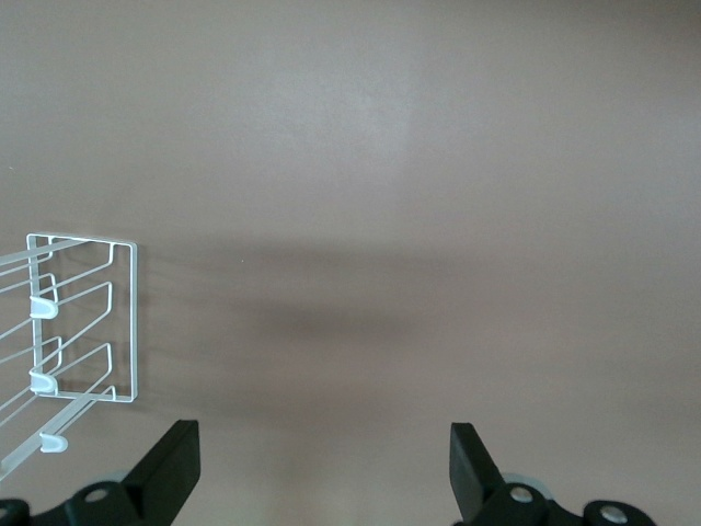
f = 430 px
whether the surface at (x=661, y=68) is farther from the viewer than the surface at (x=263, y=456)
nope

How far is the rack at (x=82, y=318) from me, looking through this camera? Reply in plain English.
About 57.7cm from the camera.

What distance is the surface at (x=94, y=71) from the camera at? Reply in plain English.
It's roughly 50.6cm from the lens.

